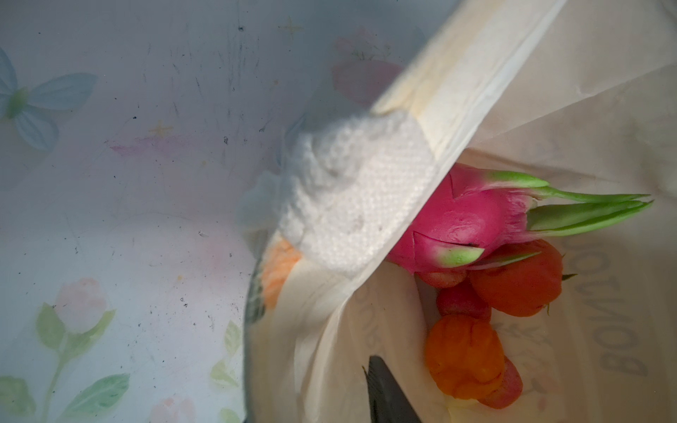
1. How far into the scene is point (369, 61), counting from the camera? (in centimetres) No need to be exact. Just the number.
32
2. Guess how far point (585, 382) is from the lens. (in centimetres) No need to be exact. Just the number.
20
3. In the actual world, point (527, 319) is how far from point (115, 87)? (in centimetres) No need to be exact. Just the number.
46
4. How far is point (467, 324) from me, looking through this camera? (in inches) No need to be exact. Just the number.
9
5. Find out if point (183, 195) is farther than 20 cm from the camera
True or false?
true
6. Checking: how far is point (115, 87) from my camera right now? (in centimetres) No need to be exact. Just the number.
25
